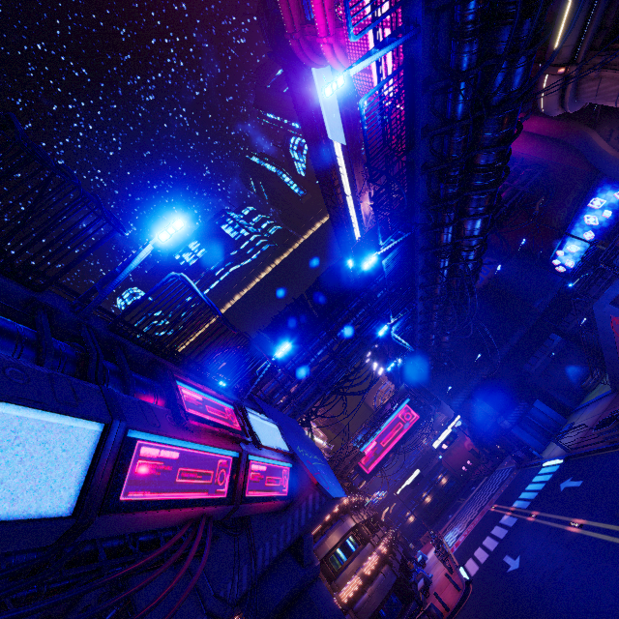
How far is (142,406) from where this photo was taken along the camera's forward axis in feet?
22.1

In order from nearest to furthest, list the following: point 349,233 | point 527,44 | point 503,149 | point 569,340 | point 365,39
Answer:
1. point 527,44
2. point 503,149
3. point 365,39
4. point 569,340
5. point 349,233

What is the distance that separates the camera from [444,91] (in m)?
10.6

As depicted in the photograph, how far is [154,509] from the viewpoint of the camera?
630 cm

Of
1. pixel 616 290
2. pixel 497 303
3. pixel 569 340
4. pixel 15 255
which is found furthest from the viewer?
pixel 497 303

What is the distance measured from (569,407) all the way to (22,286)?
38.8 metres

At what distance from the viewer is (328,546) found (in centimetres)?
2523

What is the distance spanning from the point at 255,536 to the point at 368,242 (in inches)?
819

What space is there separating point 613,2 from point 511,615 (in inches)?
1084

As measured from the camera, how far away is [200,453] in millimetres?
7840

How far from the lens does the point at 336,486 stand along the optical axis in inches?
612

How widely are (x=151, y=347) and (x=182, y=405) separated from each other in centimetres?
275

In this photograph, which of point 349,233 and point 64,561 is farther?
point 349,233

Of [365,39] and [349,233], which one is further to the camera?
[349,233]

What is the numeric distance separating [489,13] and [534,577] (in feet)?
69.9

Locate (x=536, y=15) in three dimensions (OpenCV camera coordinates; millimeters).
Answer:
(5914, -7654, 8070)

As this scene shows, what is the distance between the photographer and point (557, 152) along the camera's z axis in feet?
92.5

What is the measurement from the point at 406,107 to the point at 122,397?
38.3 feet

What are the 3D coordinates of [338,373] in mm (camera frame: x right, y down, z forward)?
(2280, 5140, 24734)

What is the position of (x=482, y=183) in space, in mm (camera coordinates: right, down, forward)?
(7334, -5362, 13148)

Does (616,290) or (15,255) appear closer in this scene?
(15,255)

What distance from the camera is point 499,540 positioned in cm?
2105

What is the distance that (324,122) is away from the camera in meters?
47.2
